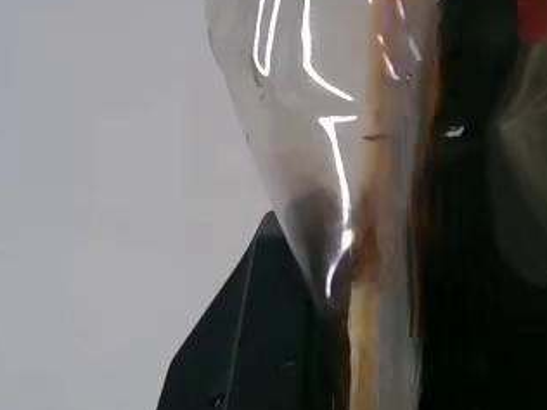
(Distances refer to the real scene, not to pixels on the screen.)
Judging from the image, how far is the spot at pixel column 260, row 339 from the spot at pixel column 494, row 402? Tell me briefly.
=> ~1.0 in
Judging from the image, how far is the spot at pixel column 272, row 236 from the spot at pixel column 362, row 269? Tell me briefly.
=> ~0.7 in
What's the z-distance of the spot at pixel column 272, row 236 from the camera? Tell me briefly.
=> 3.1 in, roughly.
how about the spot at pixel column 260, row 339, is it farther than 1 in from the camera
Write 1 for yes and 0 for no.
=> 1
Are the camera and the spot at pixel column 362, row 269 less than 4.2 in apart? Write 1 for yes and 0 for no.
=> 1
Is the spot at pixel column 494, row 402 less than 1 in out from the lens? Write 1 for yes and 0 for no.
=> 0
